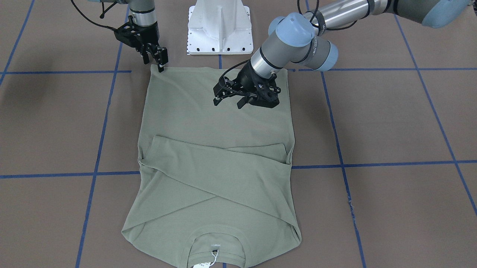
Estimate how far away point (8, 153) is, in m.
0.82
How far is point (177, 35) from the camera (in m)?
1.07
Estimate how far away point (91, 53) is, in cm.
101.0
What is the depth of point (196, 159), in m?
0.83
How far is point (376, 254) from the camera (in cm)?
75.0
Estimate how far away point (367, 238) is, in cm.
76.3
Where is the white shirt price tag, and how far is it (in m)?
(204, 264), 0.716 m
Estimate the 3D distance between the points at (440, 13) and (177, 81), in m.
0.81
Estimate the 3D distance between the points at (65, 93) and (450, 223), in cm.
134.9
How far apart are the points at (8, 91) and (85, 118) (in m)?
0.32
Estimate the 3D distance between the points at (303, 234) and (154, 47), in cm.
76.7
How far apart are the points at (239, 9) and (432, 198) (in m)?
0.93
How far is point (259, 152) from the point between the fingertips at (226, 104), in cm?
19.6
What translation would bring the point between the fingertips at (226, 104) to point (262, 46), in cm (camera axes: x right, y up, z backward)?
9.4, 11.7, 17.3
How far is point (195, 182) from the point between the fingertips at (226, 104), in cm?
26.2
